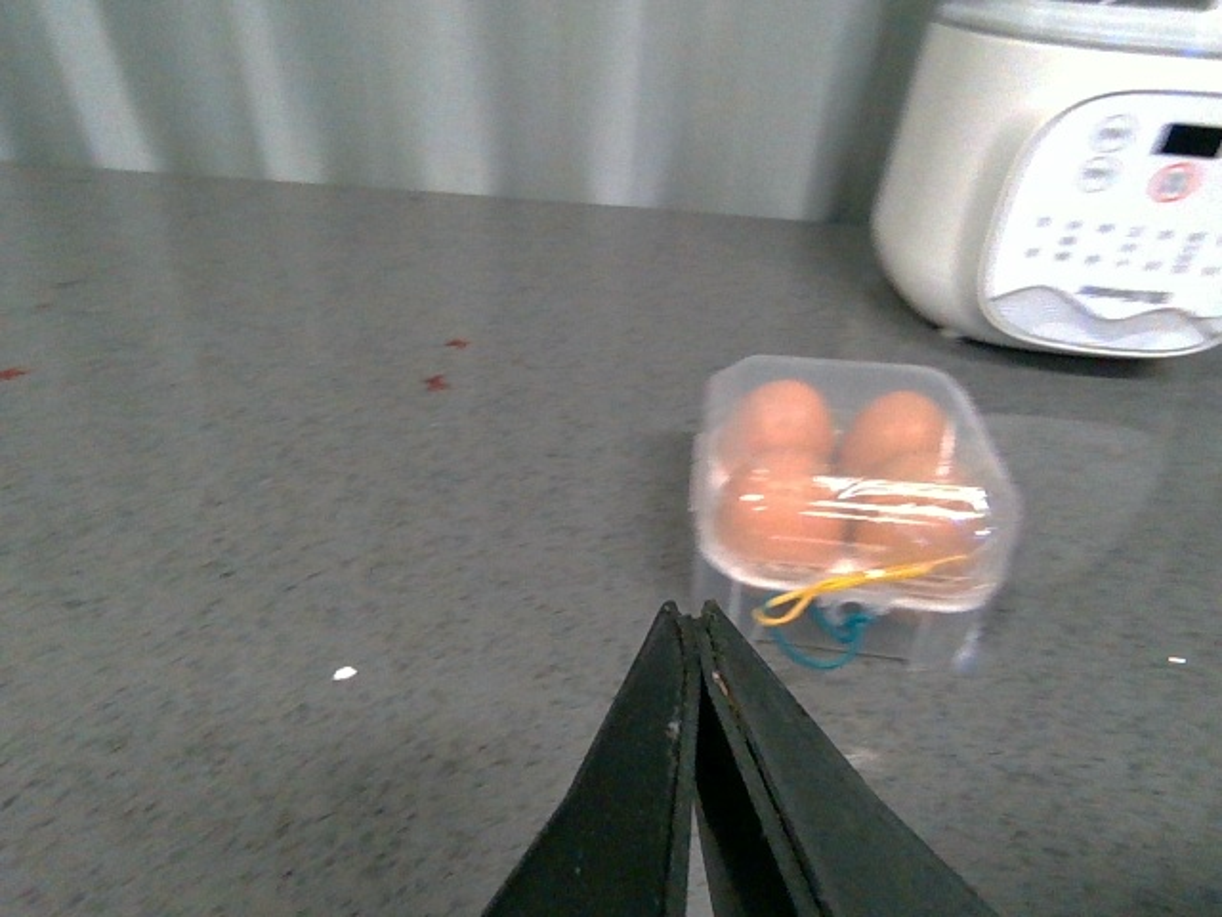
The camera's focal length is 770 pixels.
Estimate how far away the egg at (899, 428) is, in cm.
27.6
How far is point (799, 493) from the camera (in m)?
0.24
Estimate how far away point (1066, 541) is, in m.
0.32
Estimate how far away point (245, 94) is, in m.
0.64
